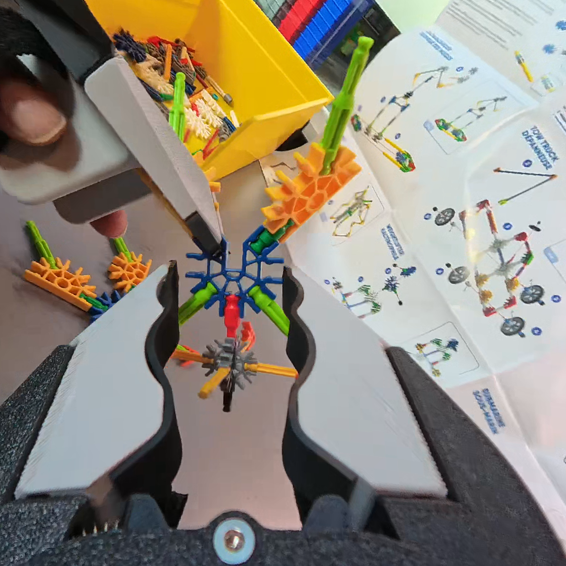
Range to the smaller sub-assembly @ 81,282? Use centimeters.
20.2 cm
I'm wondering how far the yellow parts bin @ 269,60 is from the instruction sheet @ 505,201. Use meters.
0.320 m
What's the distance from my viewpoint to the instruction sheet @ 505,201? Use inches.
14.2 in
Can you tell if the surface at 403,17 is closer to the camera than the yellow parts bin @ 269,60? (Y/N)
N
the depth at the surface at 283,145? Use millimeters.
554 mm
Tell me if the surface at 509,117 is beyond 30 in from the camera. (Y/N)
N
